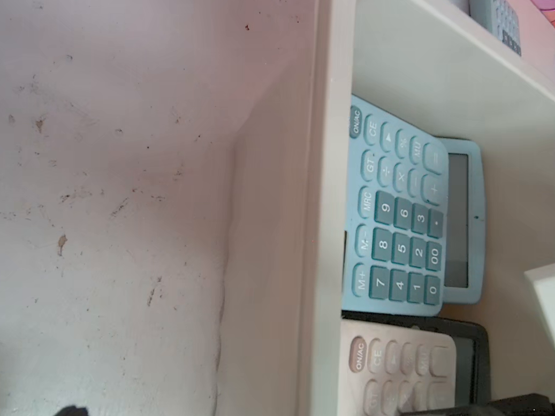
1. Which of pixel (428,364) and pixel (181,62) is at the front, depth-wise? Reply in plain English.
Checking pixel (428,364) against pixel (181,62), the one with less depth is pixel (428,364).
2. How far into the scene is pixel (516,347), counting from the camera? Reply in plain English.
Pixel (516,347) sits 23.7 cm from the camera.
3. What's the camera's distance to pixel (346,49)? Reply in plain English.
From the look of it, pixel (346,49) is 13.5 cm from the camera.
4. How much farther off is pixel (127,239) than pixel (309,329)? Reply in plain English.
Compared with pixel (309,329), pixel (127,239) is farther from the lens by 11.1 cm.
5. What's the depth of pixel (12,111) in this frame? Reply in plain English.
From the viewpoint of this photo, pixel (12,111) is 20.4 cm away.
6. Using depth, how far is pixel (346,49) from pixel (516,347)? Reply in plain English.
The distance from pixel (346,49) to pixel (516,347) is 22.8 cm.
